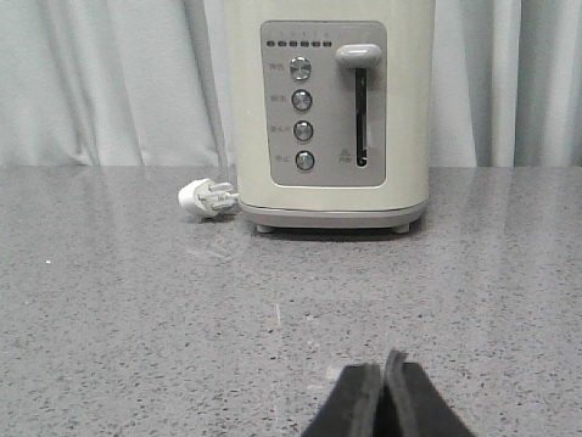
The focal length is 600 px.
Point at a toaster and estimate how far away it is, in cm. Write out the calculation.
Location: (324, 116)
Opposite edges: (232, 112), (427, 119)
Apparent size = √((427 - 232)² + (119 - 112)²) = 195 px
Physical size ≈ 13.8 cm
Distance = focal length · physical size / apparent size = 600 · 13.8 / 195 = 42.5 cm
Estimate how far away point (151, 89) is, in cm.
65.2
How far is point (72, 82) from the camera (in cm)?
65.2
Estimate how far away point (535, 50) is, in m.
0.669
